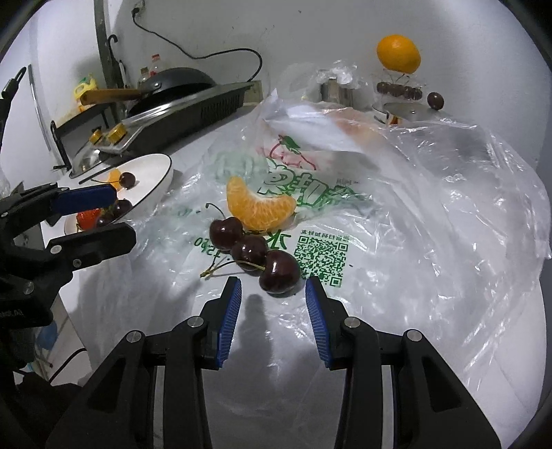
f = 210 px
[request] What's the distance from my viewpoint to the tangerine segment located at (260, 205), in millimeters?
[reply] It's about 175 millimeters away.
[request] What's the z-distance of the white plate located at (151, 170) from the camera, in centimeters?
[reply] It's 28.4 centimeters away.
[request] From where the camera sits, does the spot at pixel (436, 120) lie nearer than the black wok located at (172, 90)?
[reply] Yes.
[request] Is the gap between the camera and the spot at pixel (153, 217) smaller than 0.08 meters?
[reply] No.
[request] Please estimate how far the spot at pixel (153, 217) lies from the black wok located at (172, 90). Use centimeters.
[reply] It comes to 43.1 centimeters.
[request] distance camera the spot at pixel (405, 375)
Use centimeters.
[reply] It's 4.8 centimeters away.
